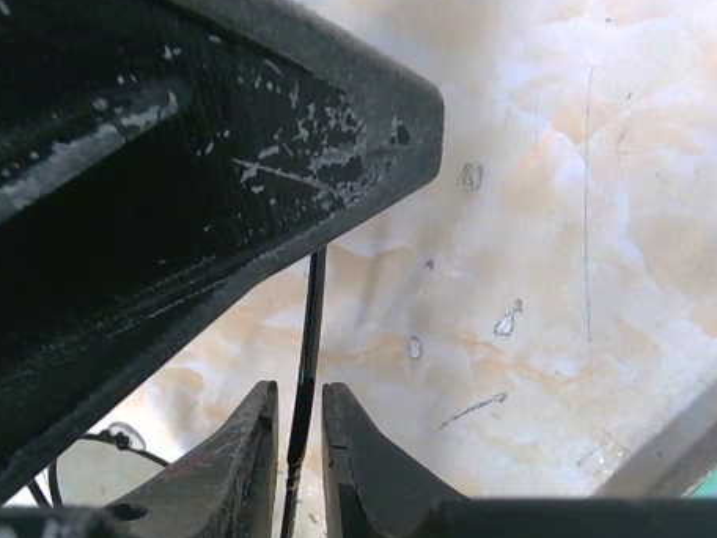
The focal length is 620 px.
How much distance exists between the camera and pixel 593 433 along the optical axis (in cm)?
15.6

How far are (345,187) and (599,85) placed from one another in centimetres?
11.5

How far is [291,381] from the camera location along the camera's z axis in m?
0.17

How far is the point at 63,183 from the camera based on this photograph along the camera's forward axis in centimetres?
4.6

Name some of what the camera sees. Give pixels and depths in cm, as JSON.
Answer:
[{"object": "sunglasses", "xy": [313, 307], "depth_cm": 17.1}]

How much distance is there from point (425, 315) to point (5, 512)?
0.456ft

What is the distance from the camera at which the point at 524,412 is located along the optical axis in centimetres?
16.0

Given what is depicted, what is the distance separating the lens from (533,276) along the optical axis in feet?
0.53

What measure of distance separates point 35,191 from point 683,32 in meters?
0.16

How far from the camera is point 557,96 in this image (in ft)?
0.53

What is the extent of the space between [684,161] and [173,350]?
0.452 feet

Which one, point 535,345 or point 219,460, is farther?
point 535,345

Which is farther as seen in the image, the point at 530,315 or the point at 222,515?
the point at 530,315

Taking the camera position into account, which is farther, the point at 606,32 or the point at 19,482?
the point at 606,32

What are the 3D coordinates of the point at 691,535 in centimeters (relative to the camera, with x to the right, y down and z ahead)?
(1.8, 1.4, 3.4)

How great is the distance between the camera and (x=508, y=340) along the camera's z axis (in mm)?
161

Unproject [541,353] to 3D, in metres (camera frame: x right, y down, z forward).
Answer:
(0.046, 0.022, 0.159)

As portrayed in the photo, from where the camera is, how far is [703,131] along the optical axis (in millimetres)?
154
